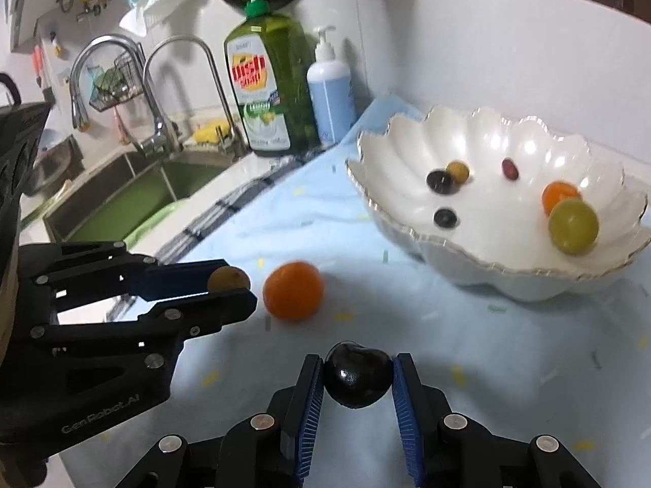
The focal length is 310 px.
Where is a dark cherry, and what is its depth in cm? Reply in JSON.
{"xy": [357, 376], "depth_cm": 11.1}
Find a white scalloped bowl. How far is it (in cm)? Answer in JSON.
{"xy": [501, 246], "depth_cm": 25.1}
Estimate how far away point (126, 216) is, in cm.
58.9
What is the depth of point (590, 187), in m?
0.252
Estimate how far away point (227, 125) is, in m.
0.556
